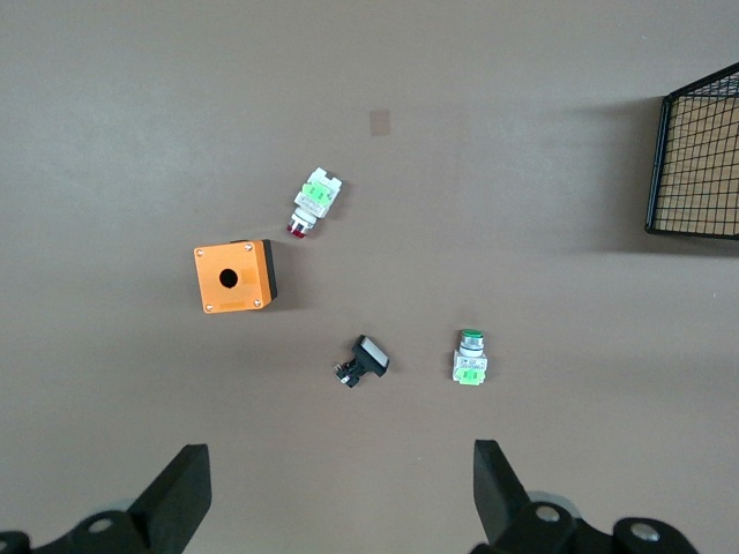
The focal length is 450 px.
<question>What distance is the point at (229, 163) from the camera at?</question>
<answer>about 54.8 cm</answer>
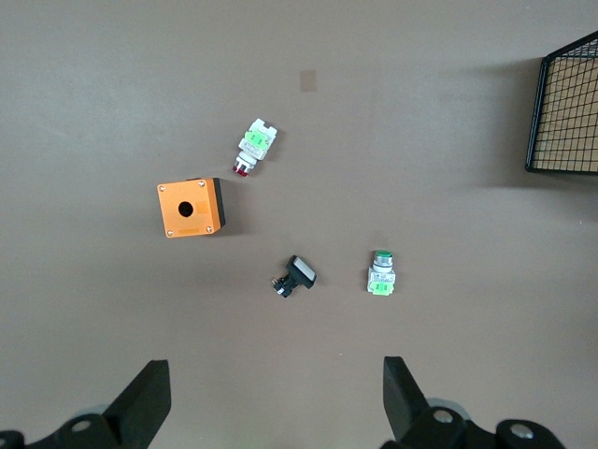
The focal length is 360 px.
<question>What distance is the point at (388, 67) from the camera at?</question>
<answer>about 51.3 cm</answer>
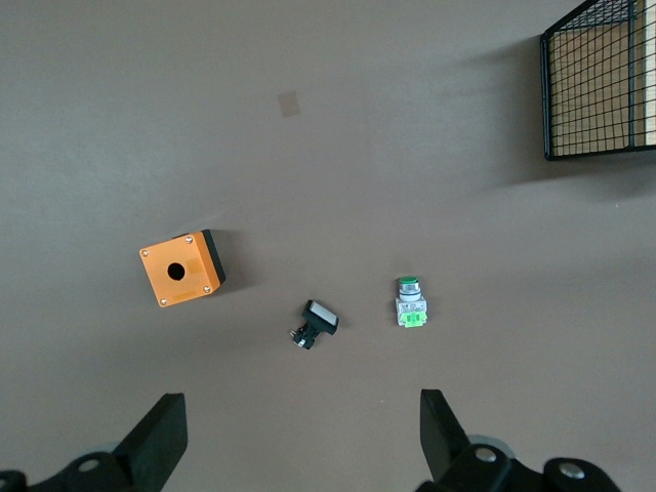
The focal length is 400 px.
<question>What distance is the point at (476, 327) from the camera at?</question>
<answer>about 55.9 cm</answer>
